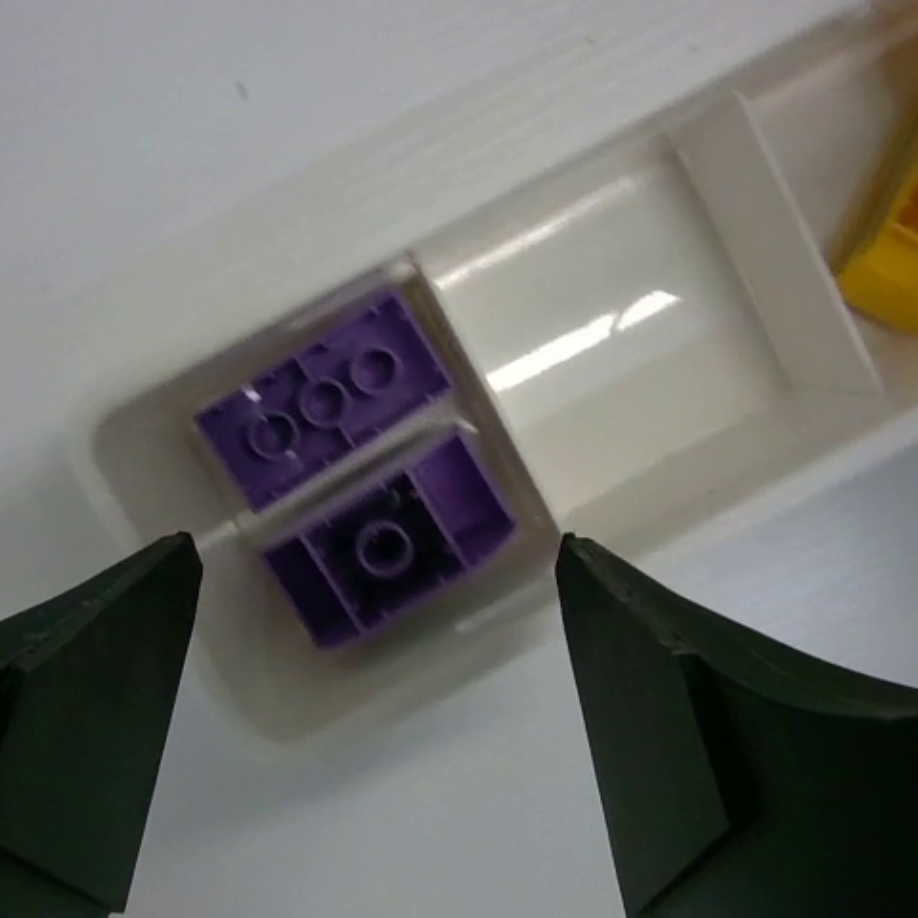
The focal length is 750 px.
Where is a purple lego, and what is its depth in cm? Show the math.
Pixel: (373, 371)
Edges: (226, 464), (423, 336)
Apparent size = sqrt((423 - 226)**2 + (464 - 336)**2) = 235 px
Actual size ~ 6.2 cm
Depth = focal length * actual size / apparent size = 750 * 6.2 / 235 = 19.8 cm
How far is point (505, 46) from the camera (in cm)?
21.5
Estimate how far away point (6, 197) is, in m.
0.21
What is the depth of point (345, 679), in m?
0.19
